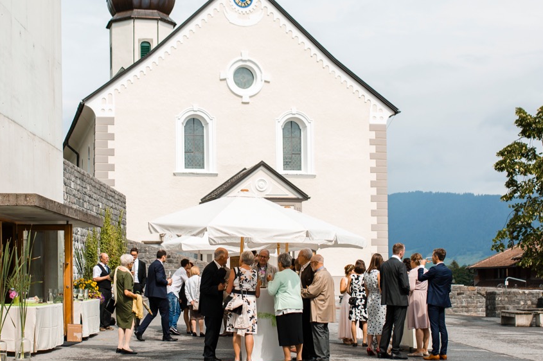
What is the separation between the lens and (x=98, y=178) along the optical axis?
38339 mm

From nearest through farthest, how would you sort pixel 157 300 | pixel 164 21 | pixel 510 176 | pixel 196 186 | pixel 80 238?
pixel 157 300, pixel 80 238, pixel 510 176, pixel 196 186, pixel 164 21

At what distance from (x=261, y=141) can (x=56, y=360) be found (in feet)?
81.4

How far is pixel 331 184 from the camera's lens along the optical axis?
40.0m

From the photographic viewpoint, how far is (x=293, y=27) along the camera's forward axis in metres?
39.9

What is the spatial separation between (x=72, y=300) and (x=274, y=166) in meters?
20.2

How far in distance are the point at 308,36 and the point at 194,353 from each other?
79.7ft

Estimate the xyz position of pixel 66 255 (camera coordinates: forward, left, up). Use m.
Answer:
(19.60, 3.76, -1.38)

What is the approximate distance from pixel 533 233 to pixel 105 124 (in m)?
15.4

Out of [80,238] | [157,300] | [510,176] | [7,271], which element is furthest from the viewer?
[510,176]

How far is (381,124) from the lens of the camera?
40.5m

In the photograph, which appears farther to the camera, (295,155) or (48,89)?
(295,155)

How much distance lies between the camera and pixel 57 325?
17330mm

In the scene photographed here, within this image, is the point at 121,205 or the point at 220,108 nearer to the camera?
the point at 121,205

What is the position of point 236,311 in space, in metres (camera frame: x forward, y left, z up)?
(14.87, 0.48, -1.80)

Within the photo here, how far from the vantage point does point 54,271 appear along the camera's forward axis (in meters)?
20.8

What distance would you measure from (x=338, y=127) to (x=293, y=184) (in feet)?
9.76

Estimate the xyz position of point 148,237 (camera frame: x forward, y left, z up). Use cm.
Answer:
(3800, 437, -204)

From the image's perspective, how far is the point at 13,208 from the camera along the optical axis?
16.9 metres

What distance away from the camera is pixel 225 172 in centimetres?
3935

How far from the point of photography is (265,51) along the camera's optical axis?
39759 mm

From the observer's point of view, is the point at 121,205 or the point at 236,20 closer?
the point at 121,205

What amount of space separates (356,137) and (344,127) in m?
0.58
